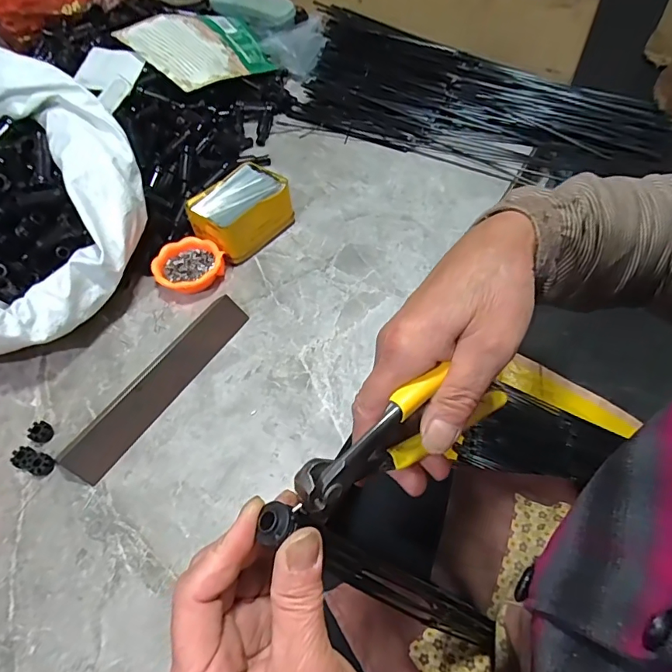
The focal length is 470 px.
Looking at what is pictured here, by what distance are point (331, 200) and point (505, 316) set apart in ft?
1.491

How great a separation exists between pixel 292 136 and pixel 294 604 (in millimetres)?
704

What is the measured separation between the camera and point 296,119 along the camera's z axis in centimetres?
76.9

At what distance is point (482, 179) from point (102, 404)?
1.804 ft

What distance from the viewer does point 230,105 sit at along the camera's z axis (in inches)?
30.28

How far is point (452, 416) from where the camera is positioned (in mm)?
235

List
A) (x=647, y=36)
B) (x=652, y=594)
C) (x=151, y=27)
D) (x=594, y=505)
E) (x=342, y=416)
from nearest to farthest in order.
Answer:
(x=652, y=594)
(x=594, y=505)
(x=342, y=416)
(x=151, y=27)
(x=647, y=36)

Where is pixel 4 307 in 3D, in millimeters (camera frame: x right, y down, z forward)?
(-316, -27, 446)

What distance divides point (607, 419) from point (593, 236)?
1.149 metres

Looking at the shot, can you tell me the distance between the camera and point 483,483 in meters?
0.534

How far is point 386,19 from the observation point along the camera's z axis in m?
0.870

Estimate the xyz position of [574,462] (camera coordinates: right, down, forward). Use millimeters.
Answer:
(579, 306, 1136)

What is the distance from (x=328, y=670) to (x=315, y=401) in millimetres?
269

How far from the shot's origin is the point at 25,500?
405 mm

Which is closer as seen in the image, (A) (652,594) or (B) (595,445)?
(A) (652,594)

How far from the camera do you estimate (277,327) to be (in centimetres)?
50.7

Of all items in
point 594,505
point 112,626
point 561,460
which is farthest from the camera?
point 561,460

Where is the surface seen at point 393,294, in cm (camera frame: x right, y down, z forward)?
(6.4, -4.7, 52.5)

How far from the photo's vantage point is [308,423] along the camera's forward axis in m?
0.433

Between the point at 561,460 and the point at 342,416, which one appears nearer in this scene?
the point at 342,416

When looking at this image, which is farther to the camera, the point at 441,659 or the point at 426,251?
the point at 426,251

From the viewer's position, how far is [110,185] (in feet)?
1.655

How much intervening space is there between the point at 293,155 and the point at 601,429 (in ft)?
3.483
